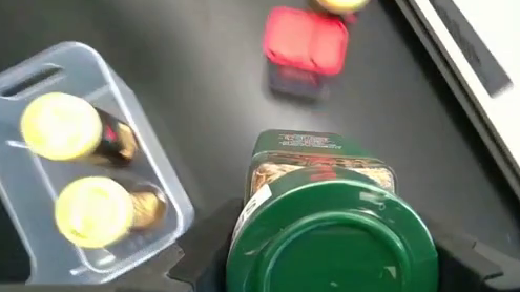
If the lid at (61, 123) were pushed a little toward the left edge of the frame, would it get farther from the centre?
Yes
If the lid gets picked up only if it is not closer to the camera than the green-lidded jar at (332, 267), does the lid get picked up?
Yes
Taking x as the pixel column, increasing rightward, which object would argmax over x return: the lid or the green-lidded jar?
The green-lidded jar
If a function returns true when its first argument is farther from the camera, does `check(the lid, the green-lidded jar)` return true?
Yes
